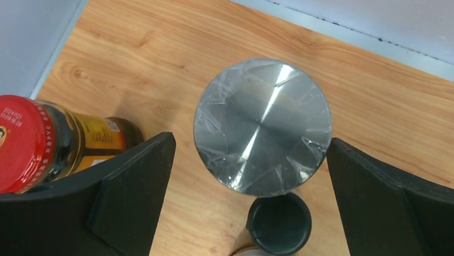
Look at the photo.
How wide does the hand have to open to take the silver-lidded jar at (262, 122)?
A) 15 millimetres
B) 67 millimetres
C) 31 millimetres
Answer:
B
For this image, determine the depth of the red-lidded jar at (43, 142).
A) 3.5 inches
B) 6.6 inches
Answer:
B
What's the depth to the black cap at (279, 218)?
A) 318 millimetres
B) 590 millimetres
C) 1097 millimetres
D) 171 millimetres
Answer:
D
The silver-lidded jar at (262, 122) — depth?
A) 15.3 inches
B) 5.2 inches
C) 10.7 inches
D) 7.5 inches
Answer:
B
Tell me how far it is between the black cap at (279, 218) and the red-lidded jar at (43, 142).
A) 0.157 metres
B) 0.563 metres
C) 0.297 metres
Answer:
A
